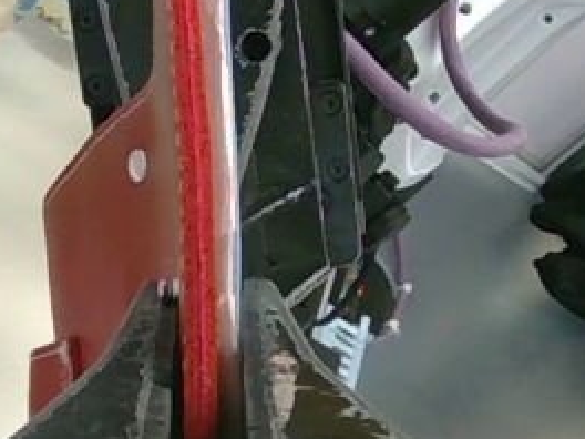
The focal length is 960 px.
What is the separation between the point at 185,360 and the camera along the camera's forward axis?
4.22 inches

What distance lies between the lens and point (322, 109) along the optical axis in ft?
0.846

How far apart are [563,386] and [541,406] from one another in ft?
0.140

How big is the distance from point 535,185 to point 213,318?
3.058 ft

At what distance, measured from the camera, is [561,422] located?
829 millimetres

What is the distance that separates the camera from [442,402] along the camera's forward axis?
768mm

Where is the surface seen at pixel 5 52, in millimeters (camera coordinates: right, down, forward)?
(-222, -129, 720)

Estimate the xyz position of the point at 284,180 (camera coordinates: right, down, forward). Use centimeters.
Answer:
(-0.3, -1.0, 25.4)

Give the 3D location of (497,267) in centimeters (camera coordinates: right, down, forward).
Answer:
(18.6, 4.3, 89.9)

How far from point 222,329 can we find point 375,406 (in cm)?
63.1

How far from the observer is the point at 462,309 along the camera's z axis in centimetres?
84.2

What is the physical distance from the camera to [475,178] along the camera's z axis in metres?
0.962

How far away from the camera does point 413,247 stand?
853mm

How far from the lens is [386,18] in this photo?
321 mm

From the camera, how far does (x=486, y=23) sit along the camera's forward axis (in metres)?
0.416
